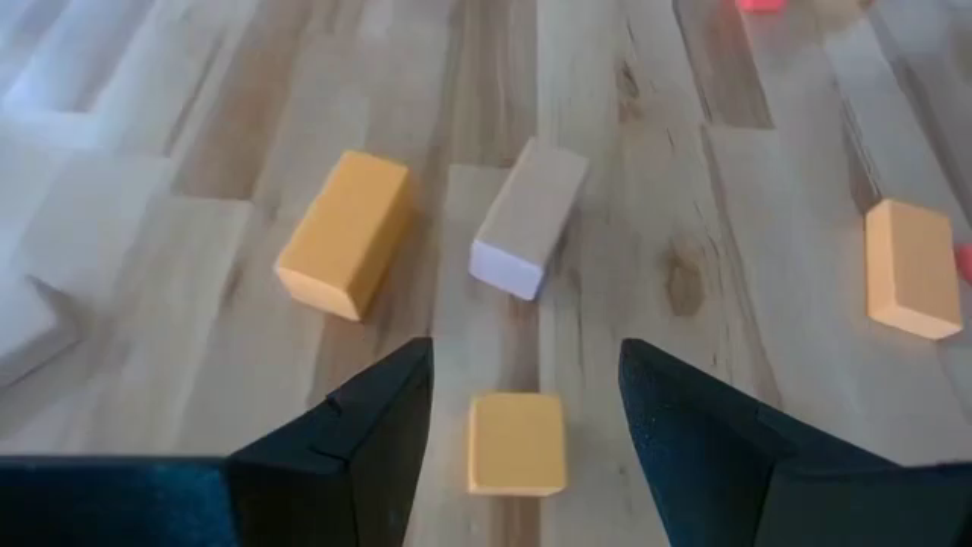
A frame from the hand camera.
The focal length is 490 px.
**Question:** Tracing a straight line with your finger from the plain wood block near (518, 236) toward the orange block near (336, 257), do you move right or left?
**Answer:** Left.

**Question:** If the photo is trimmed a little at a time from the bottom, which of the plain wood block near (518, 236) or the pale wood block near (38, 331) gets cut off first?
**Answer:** The pale wood block.

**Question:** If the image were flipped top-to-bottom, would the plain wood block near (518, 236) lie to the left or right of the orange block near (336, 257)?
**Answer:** Right.

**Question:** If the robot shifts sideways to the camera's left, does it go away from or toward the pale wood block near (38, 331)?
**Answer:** Toward.

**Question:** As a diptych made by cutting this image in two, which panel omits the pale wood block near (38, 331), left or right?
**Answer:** Right.

